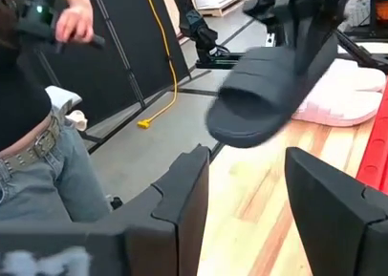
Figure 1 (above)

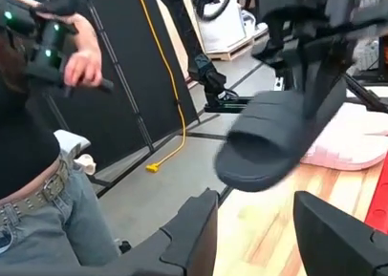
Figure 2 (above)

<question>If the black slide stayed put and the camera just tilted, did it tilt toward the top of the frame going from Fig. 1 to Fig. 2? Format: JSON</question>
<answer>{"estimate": "yes"}</answer>
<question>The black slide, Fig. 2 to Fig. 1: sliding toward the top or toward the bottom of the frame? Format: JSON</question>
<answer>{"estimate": "toward the top"}</answer>
